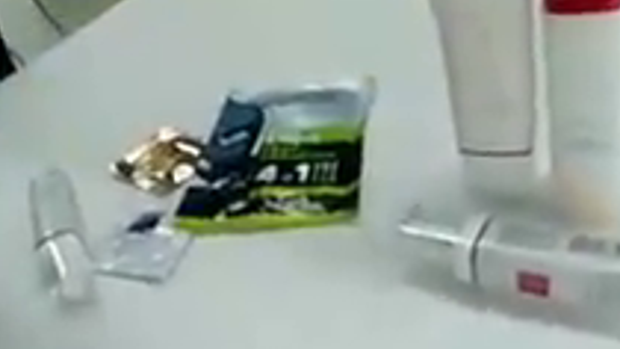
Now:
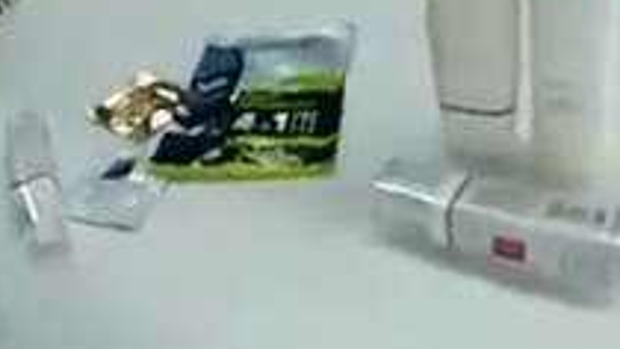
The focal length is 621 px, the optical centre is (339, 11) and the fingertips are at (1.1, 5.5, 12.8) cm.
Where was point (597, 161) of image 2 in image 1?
[615, 195]
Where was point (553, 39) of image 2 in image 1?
[568, 80]
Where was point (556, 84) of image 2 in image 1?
[572, 123]
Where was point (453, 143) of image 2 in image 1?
[474, 185]
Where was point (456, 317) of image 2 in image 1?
out of view
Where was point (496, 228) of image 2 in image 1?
[520, 264]
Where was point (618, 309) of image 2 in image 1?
out of view
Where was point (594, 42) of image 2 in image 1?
[608, 81]
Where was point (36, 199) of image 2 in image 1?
[63, 254]
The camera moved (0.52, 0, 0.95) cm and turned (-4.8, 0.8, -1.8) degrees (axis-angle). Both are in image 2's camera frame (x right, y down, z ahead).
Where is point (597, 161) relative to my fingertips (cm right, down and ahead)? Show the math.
Match in image 1: (615, 195)
Lens distortion: too large to triangulate
Depth ≈ 28.1 cm
Right of the camera ≈ 12.7 cm
Down from the camera ≈ 7.4 cm
Offset = (right, down, depth) - fingertips = (12.7, 7.4, 28.1) - (1.1, 5.5, 12.8) = (11.6, 1.9, 15.3) cm
Would closing now pinch that exact spot? no
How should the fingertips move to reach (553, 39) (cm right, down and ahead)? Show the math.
Match in image 1: (568, 80)
Lens distortion: too large to triangulate
Depth ≈ 25.5 cm
Right of the camera ≈ 9.2 cm
Down from the camera ≈ 1.2 cm
Offset = (right, down, depth) - fingertips = (9.2, 1.2, 25.5) - (1.1, 5.5, 12.8) = (8.1, -4.3, 12.7) cm
Would closing now pinch that exact spot? no
